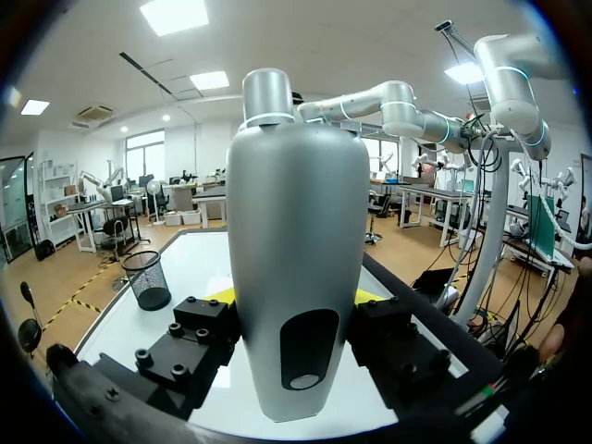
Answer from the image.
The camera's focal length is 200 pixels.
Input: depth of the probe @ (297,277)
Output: It's about 6.6 centimetres away.
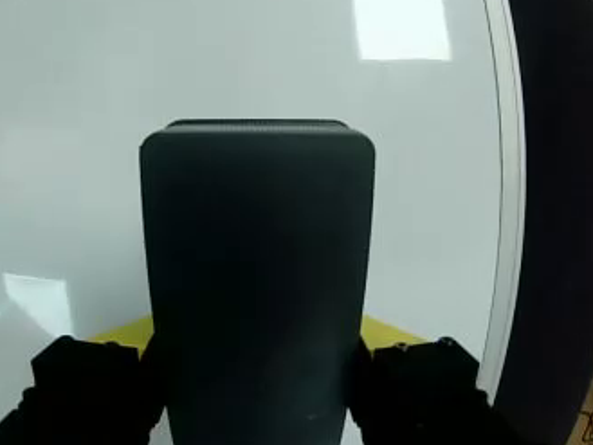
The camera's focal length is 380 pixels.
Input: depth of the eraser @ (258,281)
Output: It's about 8.2 centimetres away.
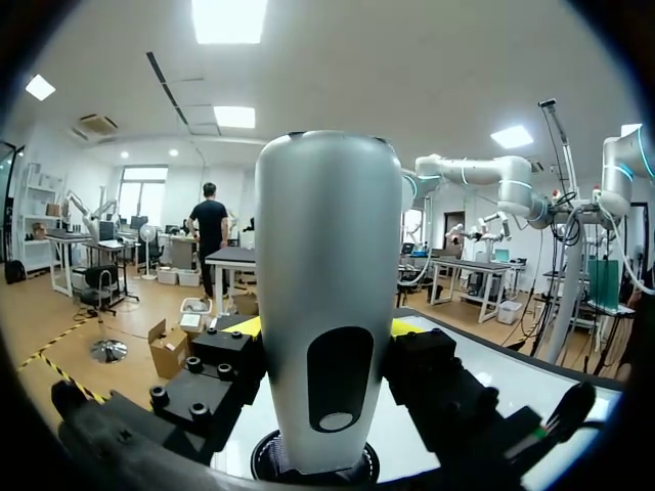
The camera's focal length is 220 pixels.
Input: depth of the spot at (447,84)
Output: It's about 154.4 centimetres away.
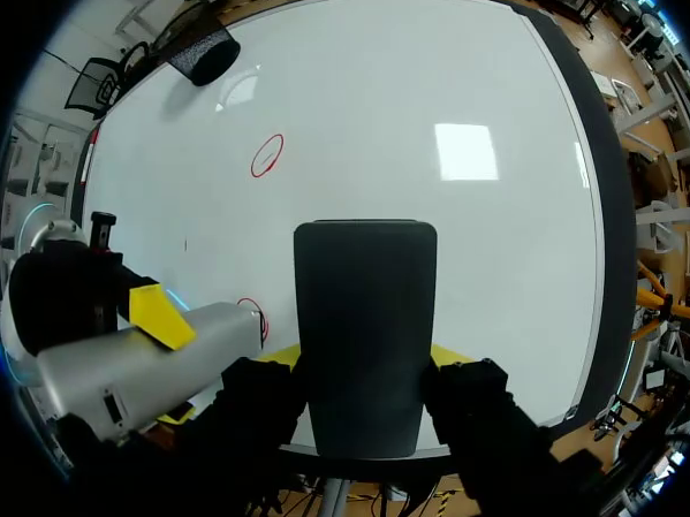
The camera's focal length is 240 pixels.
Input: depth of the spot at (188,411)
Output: It's about 10.5 centimetres away.
